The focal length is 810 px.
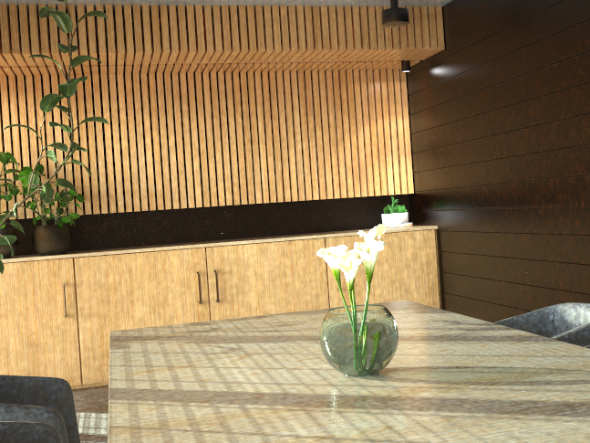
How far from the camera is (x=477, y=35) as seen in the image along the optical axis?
7.33 m

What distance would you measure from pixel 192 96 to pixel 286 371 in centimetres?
590

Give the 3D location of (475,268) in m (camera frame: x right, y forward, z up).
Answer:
(1.75, 7.74, -0.46)

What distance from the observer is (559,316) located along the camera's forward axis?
440cm

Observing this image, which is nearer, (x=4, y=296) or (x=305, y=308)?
(x=4, y=296)

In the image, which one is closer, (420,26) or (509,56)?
(509,56)

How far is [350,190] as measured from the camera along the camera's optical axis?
29.6 ft

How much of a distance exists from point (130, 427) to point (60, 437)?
96 cm

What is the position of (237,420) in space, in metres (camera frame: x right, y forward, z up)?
(-0.17, 2.47, -0.60)

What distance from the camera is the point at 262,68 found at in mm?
8560

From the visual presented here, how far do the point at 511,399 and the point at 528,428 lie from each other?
0.32 meters

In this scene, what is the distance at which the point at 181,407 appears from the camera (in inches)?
106

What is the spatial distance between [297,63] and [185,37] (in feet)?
4.58

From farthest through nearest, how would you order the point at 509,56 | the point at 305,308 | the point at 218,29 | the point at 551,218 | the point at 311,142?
the point at 311,142 > the point at 305,308 > the point at 218,29 > the point at 509,56 > the point at 551,218

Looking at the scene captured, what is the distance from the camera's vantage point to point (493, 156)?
7186 mm

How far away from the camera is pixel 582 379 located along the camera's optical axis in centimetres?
262

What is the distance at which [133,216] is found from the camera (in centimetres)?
871

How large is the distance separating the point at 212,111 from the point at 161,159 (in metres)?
0.75

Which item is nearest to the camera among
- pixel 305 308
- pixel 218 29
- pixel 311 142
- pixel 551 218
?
pixel 551 218

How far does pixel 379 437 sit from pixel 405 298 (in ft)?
21.1

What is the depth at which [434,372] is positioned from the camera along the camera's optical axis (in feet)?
9.58

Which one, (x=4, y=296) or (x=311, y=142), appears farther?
(x=311, y=142)

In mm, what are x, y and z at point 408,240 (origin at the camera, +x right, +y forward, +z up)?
(1201, 8530, -203)
